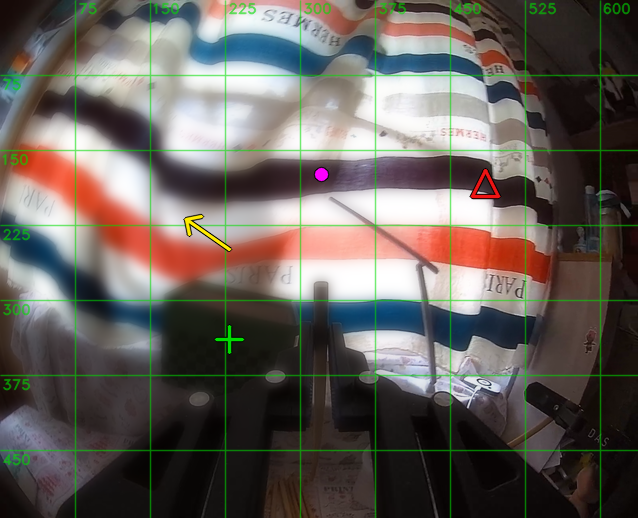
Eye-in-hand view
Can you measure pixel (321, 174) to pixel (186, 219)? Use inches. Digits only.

9.1

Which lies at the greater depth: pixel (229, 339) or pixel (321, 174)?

pixel (321, 174)

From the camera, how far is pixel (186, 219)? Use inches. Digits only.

12.5

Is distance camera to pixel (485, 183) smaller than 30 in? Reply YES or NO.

YES

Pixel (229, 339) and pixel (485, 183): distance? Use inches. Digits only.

18.2

